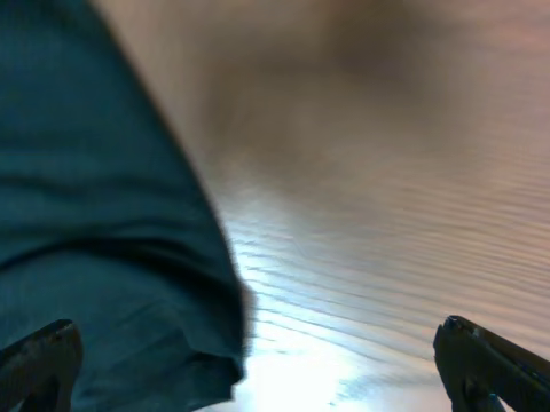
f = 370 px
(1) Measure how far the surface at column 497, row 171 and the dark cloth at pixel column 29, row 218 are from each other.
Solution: 25.9 centimeters
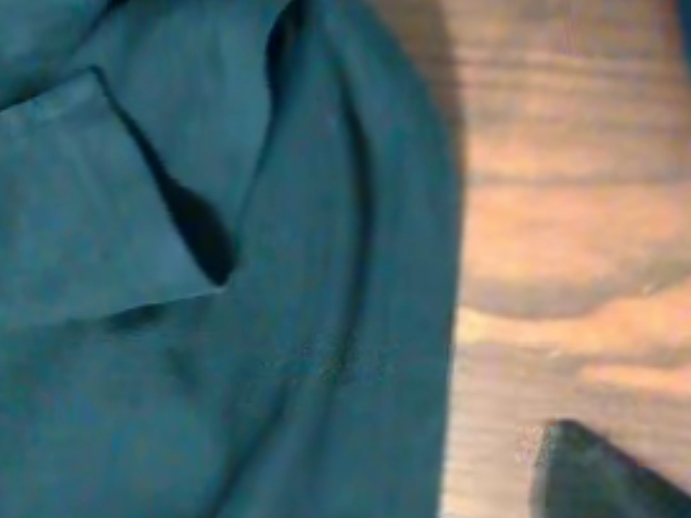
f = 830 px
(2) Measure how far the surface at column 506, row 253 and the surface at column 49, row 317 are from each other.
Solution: 13.1 centimeters
